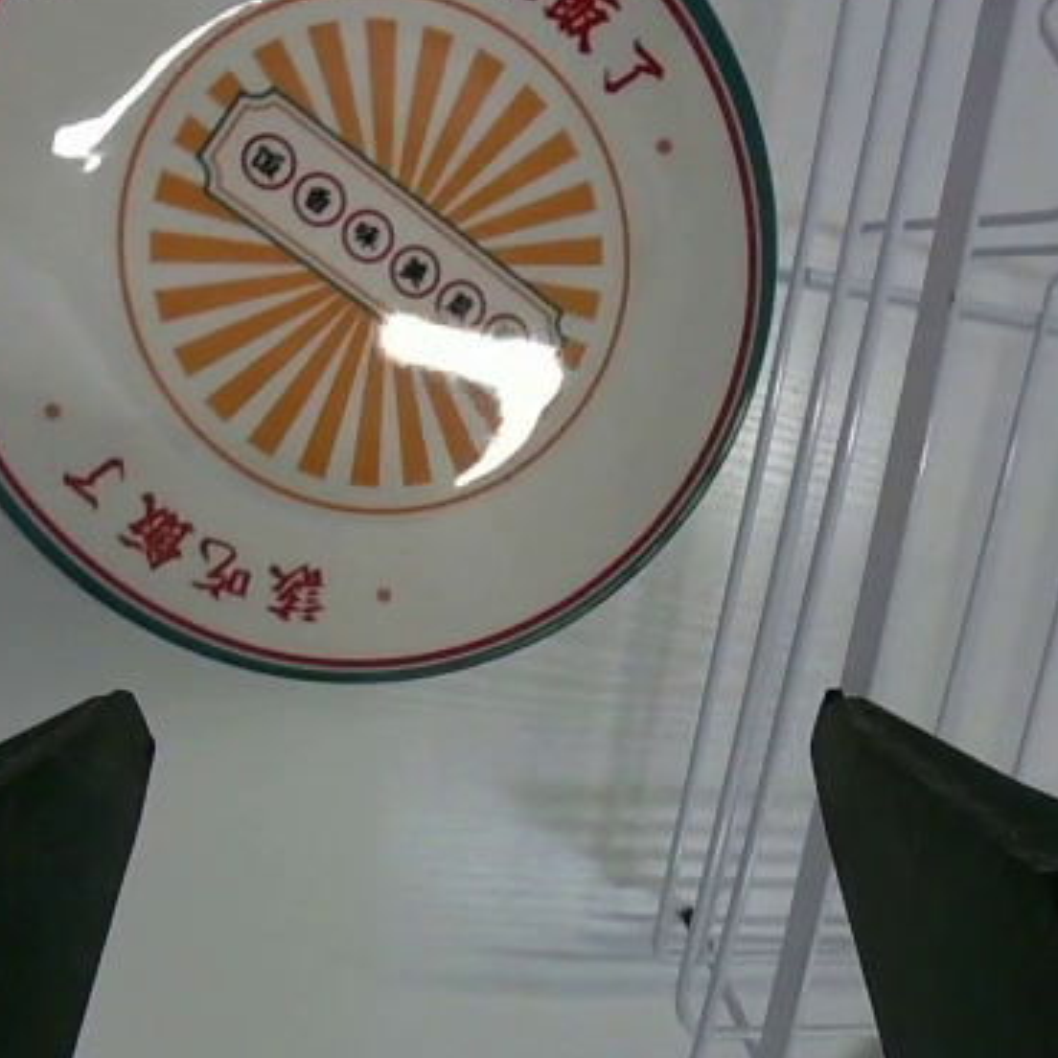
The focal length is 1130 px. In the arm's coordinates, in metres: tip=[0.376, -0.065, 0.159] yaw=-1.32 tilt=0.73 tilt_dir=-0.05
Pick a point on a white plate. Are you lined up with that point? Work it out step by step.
White plate: pixel (337, 260)
Going straight down, the gripper lands at: (350, 557)
Error right in the picture ≈ -0.001 m
Error up in the picture ≈ 0.073 m
Picture right, in the arm's axes = (cos(yaw), sin(yaw)) = (cos(-1.32), sin(-1.32)) = (0.248, -0.969)
Picture up, in the arm's axes = (-sin(yaw), cos(yaw)) = (0.969, 0.248)
Move = error right × picture right + error up × picture up = -0.001 × (0.248, -0.969) + 0.073 × (0.969, 0.248) = (0.070, 0.019) m
Target = tip + move = (0.376, -0.065) + (0.070, 0.019) = (0.446, -0.046) m
Length of the move = √(0.070² + 0.019²) = 0.073 m
Lined up (within 0.02 m)? 0.073 ≥ 0.02, so no
